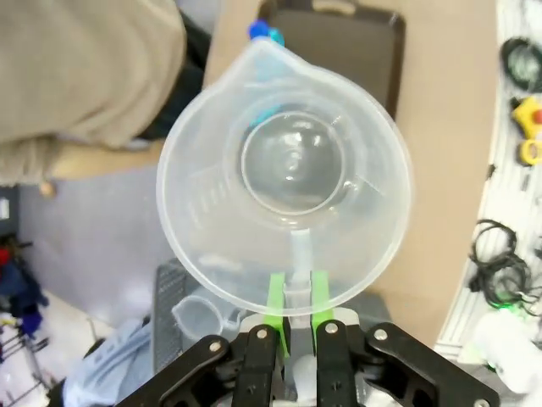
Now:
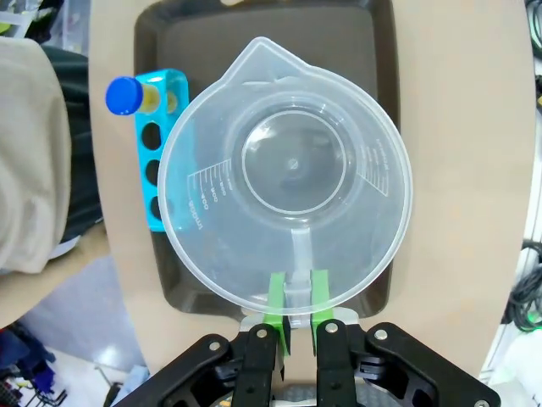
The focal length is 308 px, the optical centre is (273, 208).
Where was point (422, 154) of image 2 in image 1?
[412, 115]
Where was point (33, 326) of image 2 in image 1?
[37, 265]
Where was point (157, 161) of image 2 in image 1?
hidden
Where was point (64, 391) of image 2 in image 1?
[46, 339]
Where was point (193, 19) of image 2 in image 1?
[292, 12]
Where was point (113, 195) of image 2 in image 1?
hidden
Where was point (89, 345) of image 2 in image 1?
[87, 296]
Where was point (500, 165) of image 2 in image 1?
[465, 134]
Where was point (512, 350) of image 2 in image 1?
[482, 326]
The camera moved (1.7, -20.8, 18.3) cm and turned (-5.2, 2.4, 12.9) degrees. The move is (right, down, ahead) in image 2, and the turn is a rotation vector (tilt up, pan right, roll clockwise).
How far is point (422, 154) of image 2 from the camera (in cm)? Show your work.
Same point in image 1: (412, 115)
Lens distortion: too large to triangulate
Depth by eye ≈ 32.3 cm
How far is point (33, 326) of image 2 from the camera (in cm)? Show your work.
Same point in image 1: (37, 265)
Lens distortion: too large to triangulate
Depth by eye ≈ 185.3 cm
